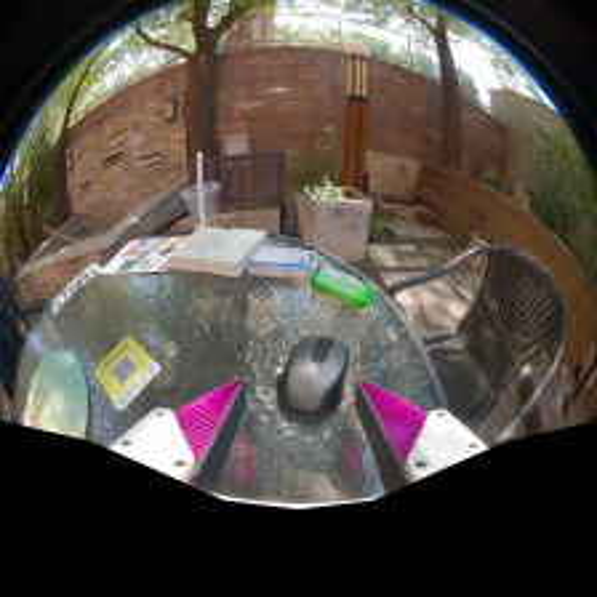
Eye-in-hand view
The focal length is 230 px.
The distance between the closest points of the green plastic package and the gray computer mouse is 3.6 inches.
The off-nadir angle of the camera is 49 degrees.
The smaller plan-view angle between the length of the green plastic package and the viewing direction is 58 degrees.
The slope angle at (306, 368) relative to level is 7 degrees.
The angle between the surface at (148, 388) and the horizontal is 0 degrees.
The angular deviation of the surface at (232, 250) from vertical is 89 degrees.
